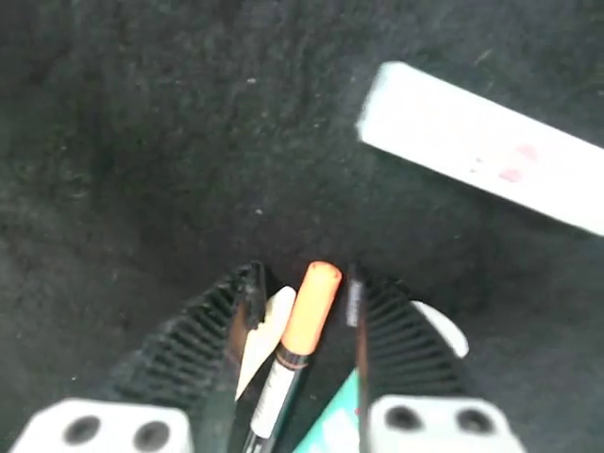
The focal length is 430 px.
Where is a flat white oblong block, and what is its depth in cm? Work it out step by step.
Location: (481, 147)
Edge pixels: (476, 187), (507, 109)
Span in the image = √((507 − 476)² + (187 − 109)²) = 84 px
True span ≈ 1.9 cm
Depth = focal length × true span / span in the image = 430 × 1.9 / 84 = 9.7 cm
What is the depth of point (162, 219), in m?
0.126
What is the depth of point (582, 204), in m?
0.105
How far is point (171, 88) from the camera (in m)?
0.111
